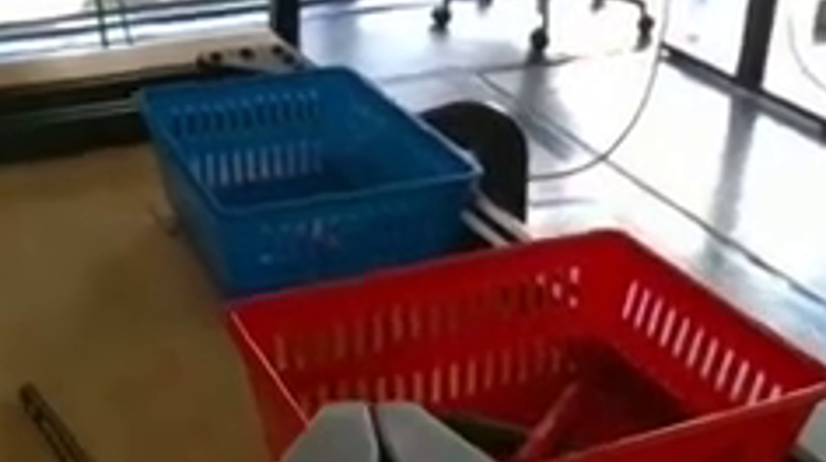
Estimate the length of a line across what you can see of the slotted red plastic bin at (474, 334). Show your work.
Actual size ≈ 16.2 cm
Opposite edges: (268, 298), (800, 433)
Size in pixels = √((800 − 268)² + (433 − 298)²) = 549 px
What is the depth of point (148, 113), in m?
0.530
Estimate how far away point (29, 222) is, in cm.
55.9
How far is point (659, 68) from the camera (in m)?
3.281
